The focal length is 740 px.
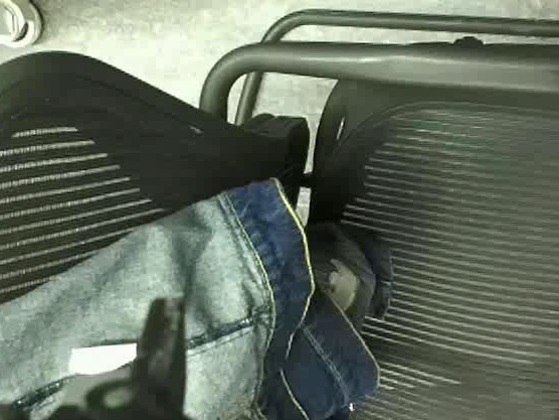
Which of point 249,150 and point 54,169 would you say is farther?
point 249,150

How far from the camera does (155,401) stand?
4.51 inches

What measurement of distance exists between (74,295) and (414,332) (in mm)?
541

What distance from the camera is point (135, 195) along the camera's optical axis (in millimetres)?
528

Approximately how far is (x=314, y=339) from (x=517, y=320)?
341 millimetres

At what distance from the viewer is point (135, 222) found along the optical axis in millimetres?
535

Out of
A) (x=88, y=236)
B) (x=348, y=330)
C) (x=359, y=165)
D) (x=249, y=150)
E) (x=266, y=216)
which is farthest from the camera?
(x=359, y=165)

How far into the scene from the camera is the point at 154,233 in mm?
526

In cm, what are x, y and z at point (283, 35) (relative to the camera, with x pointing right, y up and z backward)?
(0.4, 29.2, -125.1)

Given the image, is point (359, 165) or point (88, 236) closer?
point (88, 236)

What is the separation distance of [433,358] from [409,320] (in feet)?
0.183

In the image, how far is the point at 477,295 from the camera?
88.8cm

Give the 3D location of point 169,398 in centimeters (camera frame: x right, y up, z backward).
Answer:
(-1.9, -3.2, -12.2)

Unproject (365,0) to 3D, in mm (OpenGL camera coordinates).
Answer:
(140, 344, -1232)

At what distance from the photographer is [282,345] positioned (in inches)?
23.13

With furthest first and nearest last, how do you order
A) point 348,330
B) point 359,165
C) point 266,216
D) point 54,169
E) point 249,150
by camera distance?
point 359,165, point 348,330, point 249,150, point 266,216, point 54,169

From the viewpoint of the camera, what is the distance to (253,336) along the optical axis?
0.524m

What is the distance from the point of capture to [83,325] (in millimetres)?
483

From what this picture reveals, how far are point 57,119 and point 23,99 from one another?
30 millimetres

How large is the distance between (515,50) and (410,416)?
19.97 inches

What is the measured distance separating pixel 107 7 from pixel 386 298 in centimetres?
78.5

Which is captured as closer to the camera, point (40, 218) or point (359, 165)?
point (40, 218)

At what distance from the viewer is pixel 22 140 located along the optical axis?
42.5cm
